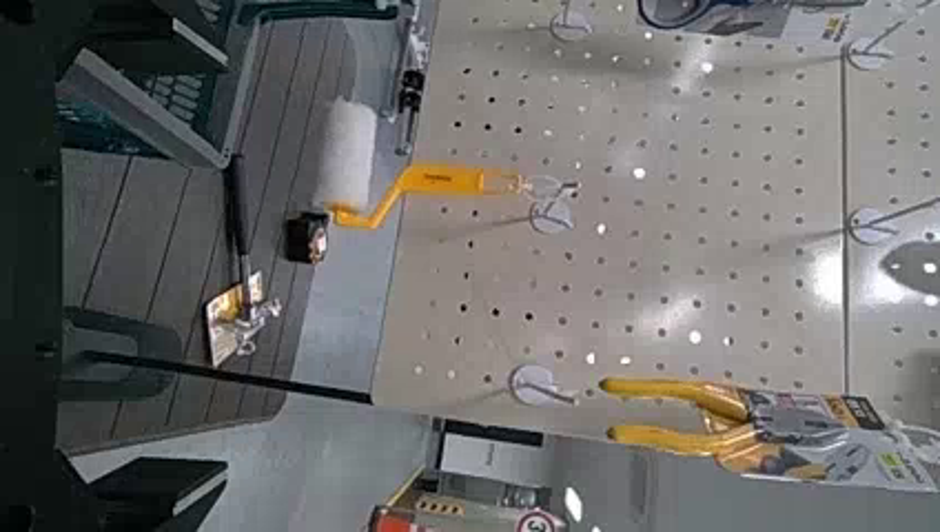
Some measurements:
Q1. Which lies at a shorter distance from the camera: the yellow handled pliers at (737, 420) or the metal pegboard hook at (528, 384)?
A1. The yellow handled pliers

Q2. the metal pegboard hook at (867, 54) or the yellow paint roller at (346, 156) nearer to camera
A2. The yellow paint roller

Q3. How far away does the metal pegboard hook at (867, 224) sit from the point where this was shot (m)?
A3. About 0.419 meters

